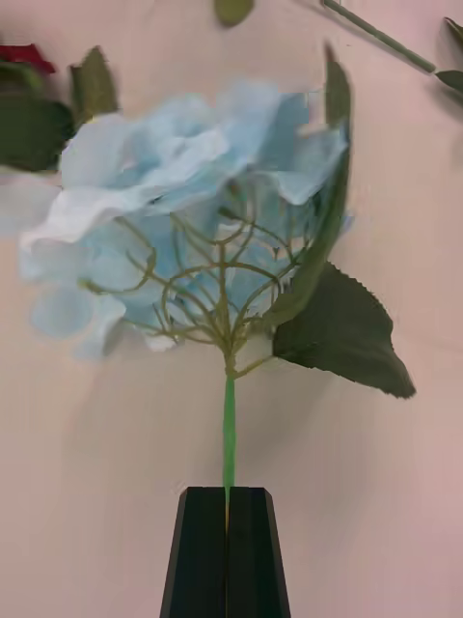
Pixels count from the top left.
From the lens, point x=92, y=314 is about 0.21 metres away.
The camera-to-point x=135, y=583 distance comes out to 0.20 metres.
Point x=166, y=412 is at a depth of 0.22 metres.
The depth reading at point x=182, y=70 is 0.27 metres.
